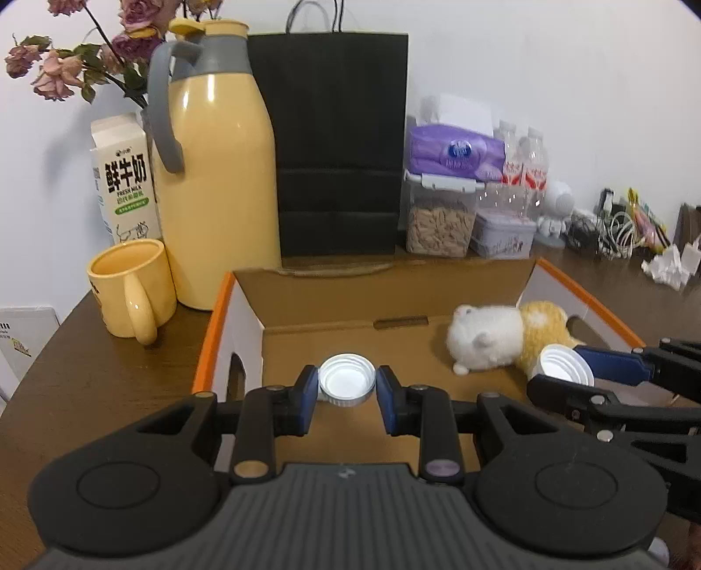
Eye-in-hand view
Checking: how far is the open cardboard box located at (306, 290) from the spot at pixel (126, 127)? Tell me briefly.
Somewhere around 332 millimeters.
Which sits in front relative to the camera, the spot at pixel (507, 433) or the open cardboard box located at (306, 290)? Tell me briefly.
The spot at pixel (507, 433) is in front.
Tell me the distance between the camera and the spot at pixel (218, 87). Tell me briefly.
The depth is 247 millimeters.
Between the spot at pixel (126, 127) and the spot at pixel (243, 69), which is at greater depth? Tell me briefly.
My answer is the spot at pixel (126, 127).
